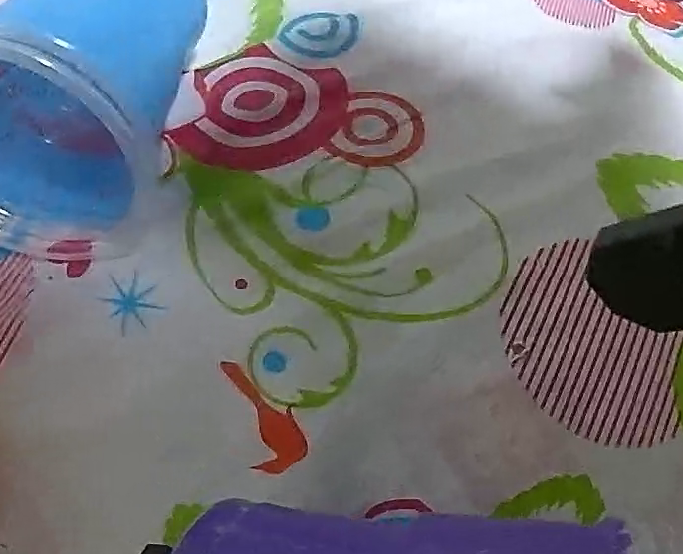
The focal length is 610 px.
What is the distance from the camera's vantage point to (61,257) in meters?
0.168

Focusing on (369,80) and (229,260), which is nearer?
(229,260)

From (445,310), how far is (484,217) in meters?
0.031

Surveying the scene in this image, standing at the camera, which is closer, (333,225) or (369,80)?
(333,225)

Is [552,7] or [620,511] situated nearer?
[620,511]

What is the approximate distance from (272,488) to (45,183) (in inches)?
4.57

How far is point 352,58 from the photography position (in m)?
0.197

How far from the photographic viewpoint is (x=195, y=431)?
14.4 centimetres

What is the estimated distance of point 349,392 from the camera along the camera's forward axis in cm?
14.8

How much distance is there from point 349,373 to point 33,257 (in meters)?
0.102

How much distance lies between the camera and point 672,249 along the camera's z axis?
0.233 feet

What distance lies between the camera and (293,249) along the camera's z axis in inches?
6.51

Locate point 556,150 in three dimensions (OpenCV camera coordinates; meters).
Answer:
(0.065, -0.041, 0.179)

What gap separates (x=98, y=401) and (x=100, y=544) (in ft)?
0.122

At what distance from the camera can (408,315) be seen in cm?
15.6

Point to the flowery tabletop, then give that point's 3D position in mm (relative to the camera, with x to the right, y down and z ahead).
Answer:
(455, 198), at (32, -23, 171)

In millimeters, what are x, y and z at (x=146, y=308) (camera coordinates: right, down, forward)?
(-52, 7, 160)

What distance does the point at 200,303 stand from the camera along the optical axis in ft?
0.523
